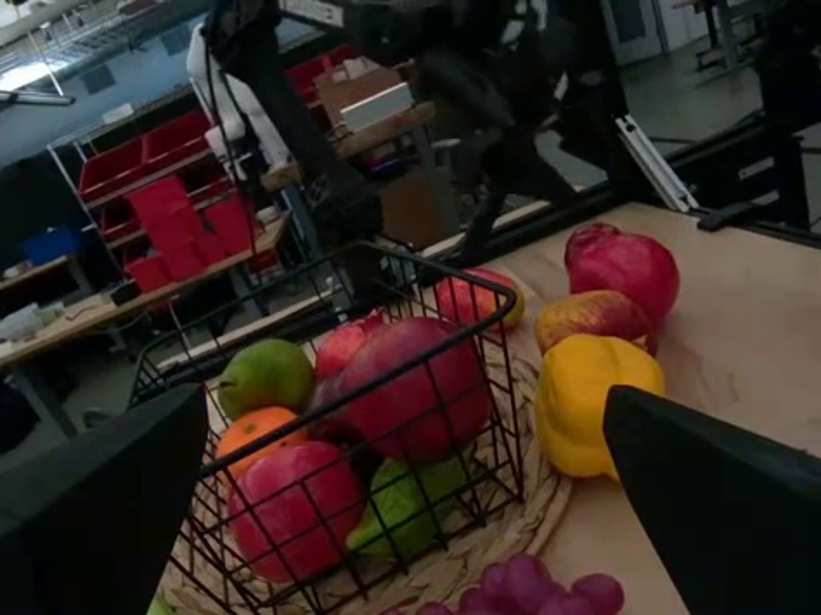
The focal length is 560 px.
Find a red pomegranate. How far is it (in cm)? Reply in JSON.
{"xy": [307, 465], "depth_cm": 30.9}
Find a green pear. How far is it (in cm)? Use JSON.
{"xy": [269, 371], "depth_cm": 44.3}
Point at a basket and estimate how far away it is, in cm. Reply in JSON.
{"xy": [492, 484], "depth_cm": 34.7}
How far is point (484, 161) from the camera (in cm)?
47.3
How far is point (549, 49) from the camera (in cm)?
45.5
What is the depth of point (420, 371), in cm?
28.4
